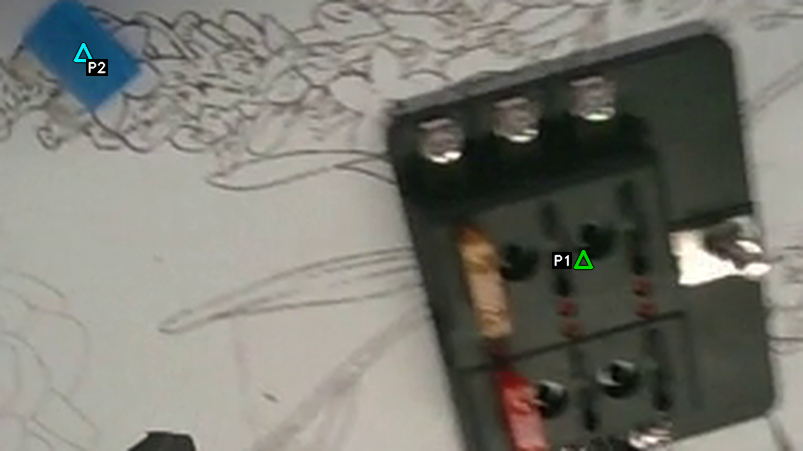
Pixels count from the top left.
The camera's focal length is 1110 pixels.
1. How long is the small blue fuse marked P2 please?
20 millimetres.
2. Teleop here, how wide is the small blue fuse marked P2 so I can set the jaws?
14 millimetres.
